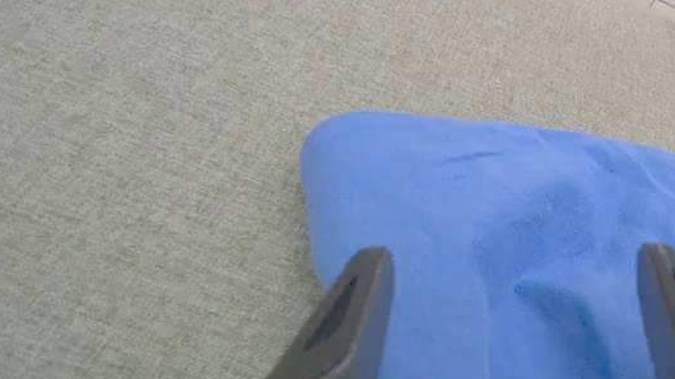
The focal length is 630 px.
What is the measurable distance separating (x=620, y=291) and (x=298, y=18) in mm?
149

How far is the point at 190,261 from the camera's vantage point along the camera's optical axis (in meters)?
0.162

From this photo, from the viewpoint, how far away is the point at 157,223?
0.168 m

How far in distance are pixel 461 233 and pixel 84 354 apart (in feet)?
0.287

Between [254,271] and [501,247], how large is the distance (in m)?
0.063

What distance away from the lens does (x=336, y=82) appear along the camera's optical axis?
21.6cm

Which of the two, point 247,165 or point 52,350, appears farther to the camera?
point 247,165

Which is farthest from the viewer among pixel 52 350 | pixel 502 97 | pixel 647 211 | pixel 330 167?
pixel 502 97

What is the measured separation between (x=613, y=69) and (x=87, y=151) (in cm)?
20.5

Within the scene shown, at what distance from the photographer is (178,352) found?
14.7 centimetres

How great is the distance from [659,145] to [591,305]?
3.97 inches

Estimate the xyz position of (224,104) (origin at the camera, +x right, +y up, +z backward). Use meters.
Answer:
(-0.032, 0.025, -0.200)

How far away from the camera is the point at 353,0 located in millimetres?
253

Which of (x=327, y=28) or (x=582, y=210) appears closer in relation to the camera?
(x=582, y=210)

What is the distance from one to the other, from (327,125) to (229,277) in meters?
0.048

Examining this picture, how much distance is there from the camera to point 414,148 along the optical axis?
0.172 m

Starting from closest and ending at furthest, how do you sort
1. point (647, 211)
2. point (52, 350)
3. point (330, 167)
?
point (52, 350), point (330, 167), point (647, 211)

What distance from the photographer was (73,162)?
0.178 metres

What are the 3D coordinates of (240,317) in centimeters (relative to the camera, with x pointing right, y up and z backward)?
(-2.2, -3.0, -15.4)

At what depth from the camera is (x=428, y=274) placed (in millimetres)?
148

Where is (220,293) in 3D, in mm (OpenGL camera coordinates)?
(-27, -25, -157)

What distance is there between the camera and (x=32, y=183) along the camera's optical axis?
6.78 inches

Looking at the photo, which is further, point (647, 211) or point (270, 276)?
point (647, 211)
